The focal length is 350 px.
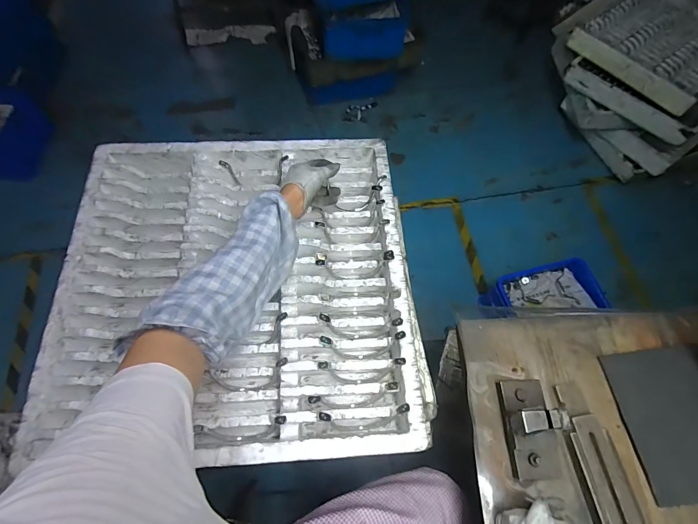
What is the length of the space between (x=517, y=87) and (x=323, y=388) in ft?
7.61

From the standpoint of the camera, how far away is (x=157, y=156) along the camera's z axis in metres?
0.66

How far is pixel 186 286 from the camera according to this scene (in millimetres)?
387

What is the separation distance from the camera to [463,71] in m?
2.19

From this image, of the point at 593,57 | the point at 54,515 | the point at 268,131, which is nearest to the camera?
the point at 54,515

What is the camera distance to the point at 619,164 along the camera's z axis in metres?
1.73

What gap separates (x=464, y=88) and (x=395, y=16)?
734mm

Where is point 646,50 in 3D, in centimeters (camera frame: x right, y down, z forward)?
(124.4, -88.6, 148.2)

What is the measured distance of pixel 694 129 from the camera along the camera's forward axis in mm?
1430

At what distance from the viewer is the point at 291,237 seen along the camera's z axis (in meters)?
0.48

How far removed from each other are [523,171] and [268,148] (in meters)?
1.54

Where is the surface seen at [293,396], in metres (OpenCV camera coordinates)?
(-0.079, 0.191, 0.487)

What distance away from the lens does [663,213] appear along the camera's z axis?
1.83 meters

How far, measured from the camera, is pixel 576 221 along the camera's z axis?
1.64 meters

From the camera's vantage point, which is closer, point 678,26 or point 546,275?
point 546,275

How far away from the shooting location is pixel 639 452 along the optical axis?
1.713 ft

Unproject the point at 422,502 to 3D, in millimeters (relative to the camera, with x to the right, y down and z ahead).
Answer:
(122, 404, 578)

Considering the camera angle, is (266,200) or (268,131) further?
(268,131)

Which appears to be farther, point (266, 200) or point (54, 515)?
point (266, 200)

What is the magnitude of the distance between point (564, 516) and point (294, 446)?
0.36 m

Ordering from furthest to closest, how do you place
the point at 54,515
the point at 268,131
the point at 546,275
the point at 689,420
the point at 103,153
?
1. the point at 268,131
2. the point at 546,275
3. the point at 103,153
4. the point at 689,420
5. the point at 54,515

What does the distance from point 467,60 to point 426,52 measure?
0.925 feet

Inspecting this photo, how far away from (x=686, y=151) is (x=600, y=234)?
18.87 inches
